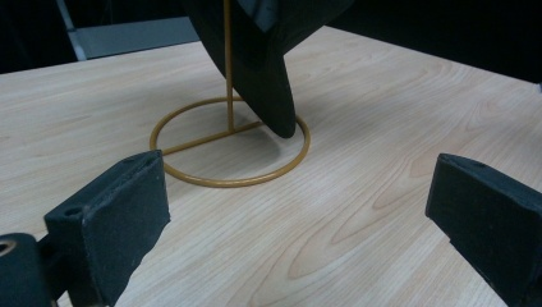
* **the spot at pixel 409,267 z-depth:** 0.17 m
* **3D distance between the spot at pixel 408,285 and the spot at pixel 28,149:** 0.34 m
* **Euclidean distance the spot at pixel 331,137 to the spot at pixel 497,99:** 0.27 m
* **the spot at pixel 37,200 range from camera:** 0.21 m
